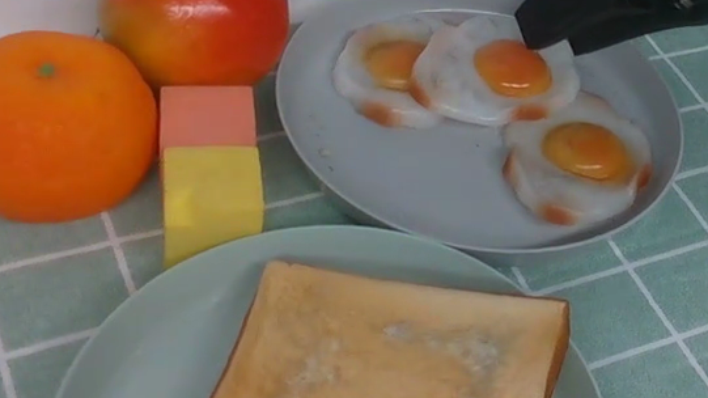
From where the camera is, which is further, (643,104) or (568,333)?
(643,104)

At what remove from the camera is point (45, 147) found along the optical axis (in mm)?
447

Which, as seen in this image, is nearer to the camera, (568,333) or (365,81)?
(568,333)

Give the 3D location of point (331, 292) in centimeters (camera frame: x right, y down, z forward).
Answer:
(-0.7, 3.2, 41.6)

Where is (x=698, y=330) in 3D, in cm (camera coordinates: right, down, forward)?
(13.7, 5.3, 46.5)

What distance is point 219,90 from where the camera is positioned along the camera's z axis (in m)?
0.494

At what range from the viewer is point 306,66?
550 millimetres

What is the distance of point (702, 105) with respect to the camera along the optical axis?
563mm

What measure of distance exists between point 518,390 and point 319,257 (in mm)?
103

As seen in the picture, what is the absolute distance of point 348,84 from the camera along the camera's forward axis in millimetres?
543

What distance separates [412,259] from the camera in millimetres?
462

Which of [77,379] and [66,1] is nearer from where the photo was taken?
[77,379]

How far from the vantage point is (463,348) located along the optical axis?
40.3 cm

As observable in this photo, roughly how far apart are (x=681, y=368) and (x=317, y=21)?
0.237 meters

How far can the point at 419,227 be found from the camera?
0.496 metres

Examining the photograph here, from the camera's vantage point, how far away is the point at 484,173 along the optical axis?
526mm

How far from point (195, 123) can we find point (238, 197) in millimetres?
42

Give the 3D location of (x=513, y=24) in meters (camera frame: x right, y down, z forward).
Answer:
(0.077, -0.085, 0.571)

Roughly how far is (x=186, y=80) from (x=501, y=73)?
141mm

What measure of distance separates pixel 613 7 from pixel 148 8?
0.620 feet

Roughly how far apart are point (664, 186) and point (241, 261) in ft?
0.594
